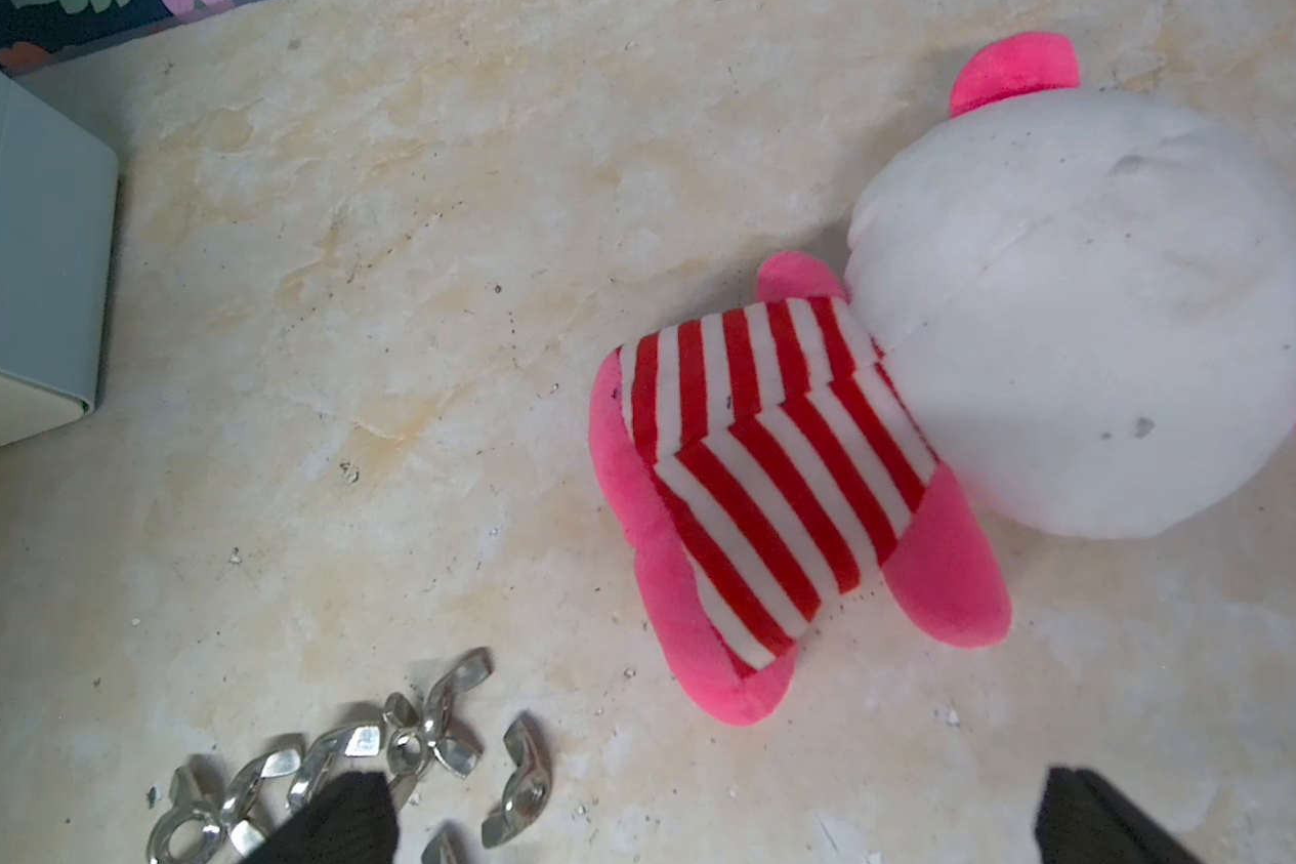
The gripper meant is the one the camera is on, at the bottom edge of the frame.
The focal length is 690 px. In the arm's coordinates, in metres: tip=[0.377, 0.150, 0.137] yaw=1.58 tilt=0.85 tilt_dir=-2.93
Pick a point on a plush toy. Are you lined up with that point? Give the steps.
Plush toy: at (1085, 335)
Where the gripper would land if it went straight down: (780, 754)
Offset right in the image: about 0.077 m
Offset up in the image: about 0.083 m
Image right, in the arm's axes = (cos(yaw), sin(yaw)) = (cos(1.58), sin(1.58)) = (-0.009, 1.000)
Image up, in the arm's axes = (-sin(yaw), cos(yaw)) = (-1.000, -0.009)
Move = offset right * image right + offset up * image up = 0.077 * (-0.009, 1.000) + 0.083 * (-1.000, -0.009) = (-0.084, 0.076) m
New position = tip + move = (0.377, 0.150) + (-0.084, 0.076) = (0.293, 0.226) m
Length of the move = sqrt((-0.084)^2 + 0.076^2) = 0.113 m
Lined up (within 0.02 m)? 0.113 >= 0.02, so no
